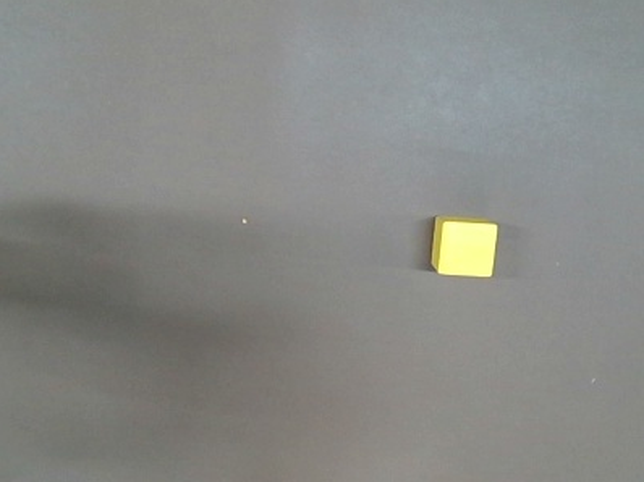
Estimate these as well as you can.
In reality, the yellow block is 5.4 cm wide.
Along the camera's viewing axis, the yellow block is 57.1 cm out.
